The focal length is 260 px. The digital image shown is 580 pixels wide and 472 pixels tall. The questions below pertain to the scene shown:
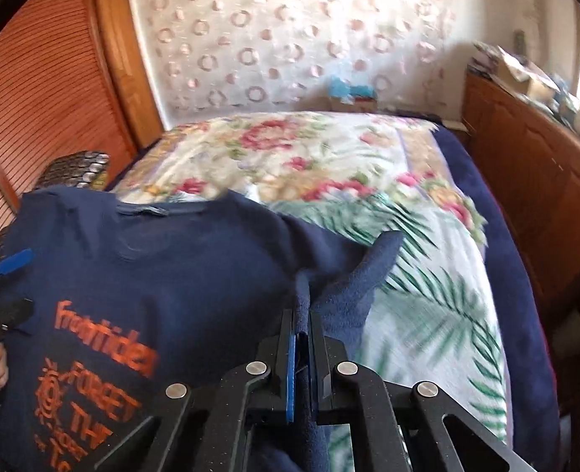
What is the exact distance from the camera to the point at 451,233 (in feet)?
0.659

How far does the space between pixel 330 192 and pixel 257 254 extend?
51.0cm

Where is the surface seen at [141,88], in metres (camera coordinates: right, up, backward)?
(-1.177, 1.178, -1.574)

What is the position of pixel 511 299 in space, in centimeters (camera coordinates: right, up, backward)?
(46.7, -12.6, -39.0)

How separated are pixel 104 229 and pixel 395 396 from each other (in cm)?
32.5

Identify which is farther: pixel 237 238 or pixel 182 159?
pixel 182 159

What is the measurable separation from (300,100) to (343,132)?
897 millimetres

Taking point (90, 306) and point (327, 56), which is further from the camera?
point (327, 56)

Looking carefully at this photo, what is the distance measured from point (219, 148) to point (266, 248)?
89.3 centimetres

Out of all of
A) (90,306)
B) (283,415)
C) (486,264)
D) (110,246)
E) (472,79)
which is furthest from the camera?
(472,79)

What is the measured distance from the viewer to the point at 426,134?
93.2 centimetres

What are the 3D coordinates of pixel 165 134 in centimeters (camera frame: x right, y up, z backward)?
(-63.5, 52.3, -115.9)

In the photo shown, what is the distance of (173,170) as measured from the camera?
0.908 metres

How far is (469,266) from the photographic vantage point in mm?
176

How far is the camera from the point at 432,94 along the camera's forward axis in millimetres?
1403

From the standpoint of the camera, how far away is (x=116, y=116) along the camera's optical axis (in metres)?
0.929

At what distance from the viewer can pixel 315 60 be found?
1449mm

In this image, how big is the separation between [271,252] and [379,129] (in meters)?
0.959

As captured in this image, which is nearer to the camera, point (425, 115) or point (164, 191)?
point (164, 191)

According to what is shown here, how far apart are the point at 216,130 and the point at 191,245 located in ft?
3.423

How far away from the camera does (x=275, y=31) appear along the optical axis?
131.9cm

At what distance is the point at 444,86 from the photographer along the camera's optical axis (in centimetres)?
133.9

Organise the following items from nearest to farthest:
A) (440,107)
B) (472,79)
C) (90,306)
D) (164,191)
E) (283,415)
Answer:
(283,415) → (90,306) → (164,191) → (472,79) → (440,107)
